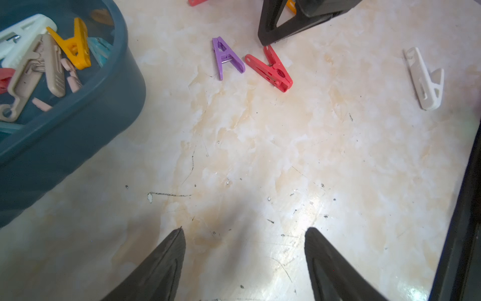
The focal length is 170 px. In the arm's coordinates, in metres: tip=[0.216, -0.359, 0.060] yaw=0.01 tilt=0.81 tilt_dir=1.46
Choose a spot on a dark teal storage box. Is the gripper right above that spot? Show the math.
Dark teal storage box: at (62, 135)
Going straight down, the gripper lands at: (234, 229)
Offset right in the image ≈ -0.105 m
Offset up in the image ≈ 0.054 m
Image right, in the arm's axes = (cos(yaw), sin(yaw)) = (cos(0.01), sin(0.01)) = (1.000, 0.010)
Image up, in the arm's axes = (-sin(yaw), cos(yaw)) = (-0.010, 1.000)
Move = offset right × image right + offset up × image up = -0.105 × (1.000, 0.010) + 0.054 × (-0.010, 1.000) = (-0.106, 0.053) m
Target = tip + move = (0.216, -0.359) + (-0.106, 0.053) = (0.110, -0.306) m
Distance to move = √((-0.106)² + 0.053²) = 0.119 m
Lined up (within 0.02 m)? 0.119 ≥ 0.02, so no
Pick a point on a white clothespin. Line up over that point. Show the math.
White clothespin: at (428, 83)
Going straight down, the gripper lands at: (234, 229)
Offset right in the image ≈ 0.229 m
Offset up in the image ≈ 0.146 m
Image right, in the arm's axes = (cos(yaw), sin(yaw)) = (cos(0.01), sin(0.01)) = (1.000, 0.010)
Image up, in the arm's axes = (-sin(yaw), cos(yaw)) = (-0.010, 1.000)
Move = offset right × image right + offset up × image up = 0.229 × (1.000, 0.010) + 0.146 × (-0.010, 1.000) = (0.228, 0.148) m
Target = tip + move = (0.216, -0.359) + (0.228, 0.148) = (0.444, -0.211) m
Distance to move = √(0.228² + 0.148²) = 0.272 m
Lined up before the move (within 0.02 m)? 0.272 ≥ 0.02, so no
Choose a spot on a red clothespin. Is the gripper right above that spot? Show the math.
Red clothespin: at (273, 72)
Going straight down, the gripper lands at: (234, 229)
Offset right in the image ≈ 0.039 m
Offset up in the image ≈ 0.145 m
Image right, in the arm's axes = (cos(yaw), sin(yaw)) = (cos(0.01), sin(0.01)) = (1.000, 0.010)
Image up, in the arm's axes = (-sin(yaw), cos(yaw)) = (-0.010, 1.000)
Move = offset right × image right + offset up × image up = 0.039 × (1.000, 0.010) + 0.145 × (-0.010, 1.000) = (0.038, 0.145) m
Target = tip + move = (0.216, -0.359) + (0.038, 0.145) = (0.254, -0.214) m
Distance to move = √(0.038² + 0.145²) = 0.150 m
Lined up (within 0.02 m)? 0.150 ≥ 0.02, so no
